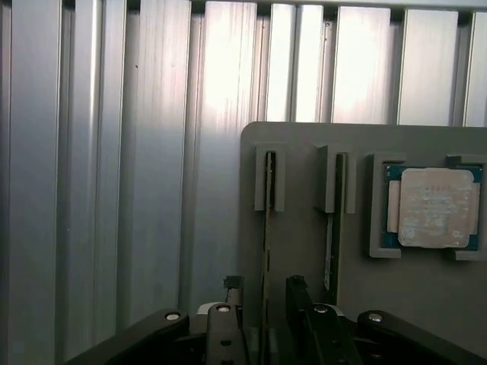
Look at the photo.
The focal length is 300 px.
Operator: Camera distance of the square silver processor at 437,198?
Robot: I'd say 16.0 centimetres.
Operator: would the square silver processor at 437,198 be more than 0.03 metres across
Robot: yes
